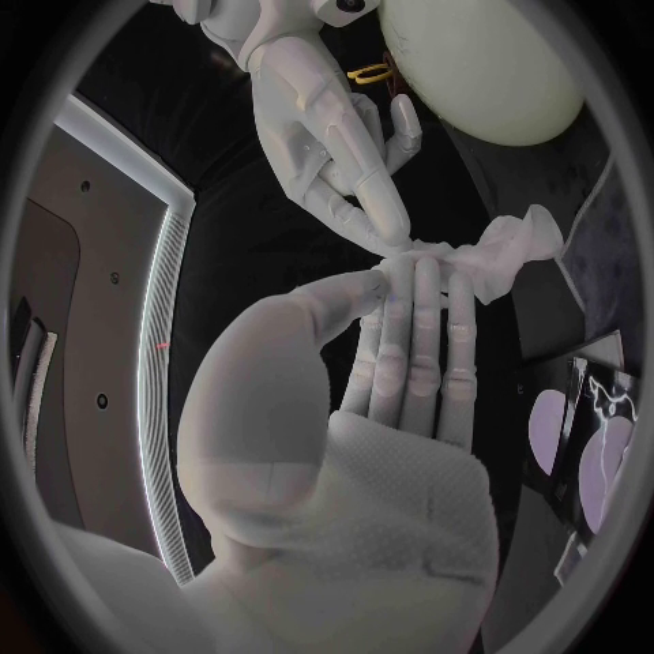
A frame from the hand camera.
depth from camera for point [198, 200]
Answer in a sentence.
Looking through the camera, point [198, 200] is about 114.1 centimetres away.
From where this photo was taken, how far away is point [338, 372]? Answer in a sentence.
Point [338, 372] has a depth from the camera of 58.2 centimetres.
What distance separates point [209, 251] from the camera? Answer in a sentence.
The estimated depth of point [209, 251] from the camera is 96.9 centimetres.
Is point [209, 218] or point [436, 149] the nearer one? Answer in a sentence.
Out of point [209, 218] and point [436, 149], closest to the camera is point [436, 149].
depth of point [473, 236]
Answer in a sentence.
Judging by eye, point [473, 236] is 49.3 centimetres from the camera.
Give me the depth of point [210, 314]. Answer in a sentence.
Measured from the camera, point [210, 314] is 89.2 centimetres away.
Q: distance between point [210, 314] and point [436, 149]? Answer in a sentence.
The 3D distance between point [210, 314] and point [436, 149] comes to 127.3 centimetres.
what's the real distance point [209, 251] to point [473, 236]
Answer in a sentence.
The direct distance between point [209, 251] and point [473, 236] works out to 134.0 centimetres.
